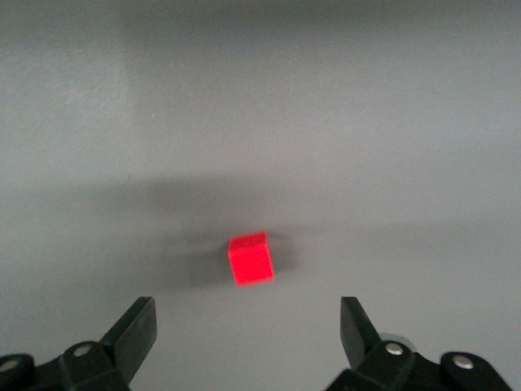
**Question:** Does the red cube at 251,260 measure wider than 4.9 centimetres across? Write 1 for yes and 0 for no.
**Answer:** 0

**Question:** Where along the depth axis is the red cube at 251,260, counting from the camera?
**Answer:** 27 centimetres

